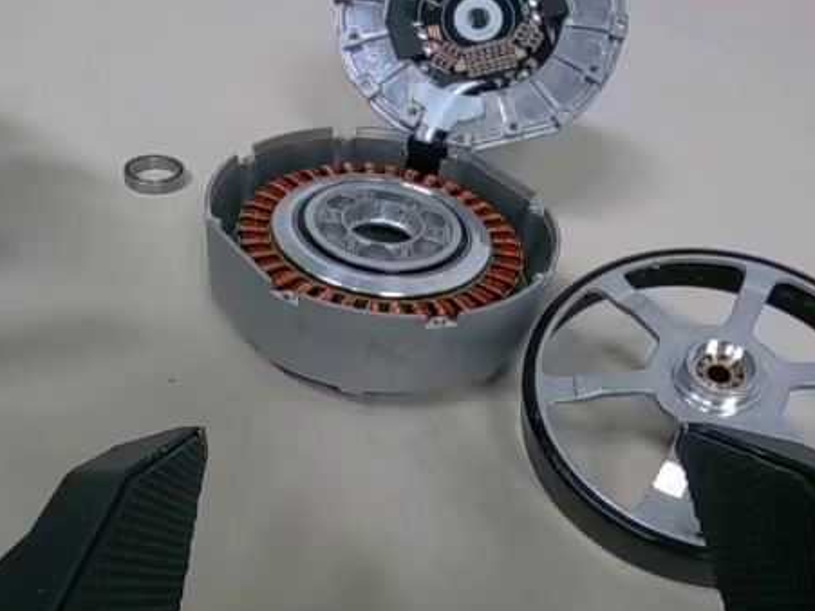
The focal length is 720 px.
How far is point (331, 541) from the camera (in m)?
0.15
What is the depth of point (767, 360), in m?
0.16
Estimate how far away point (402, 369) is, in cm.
17.0
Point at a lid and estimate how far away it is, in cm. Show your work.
Location: (476, 46)
Opposite edges: (340, 43), (620, 43)
Size in pixels = 620 - 340 = 280 px
True size ~ 8.7 cm
Depth = focal length * true size / size in pixels = 720 * 8.7 / 280 = 22.4 cm
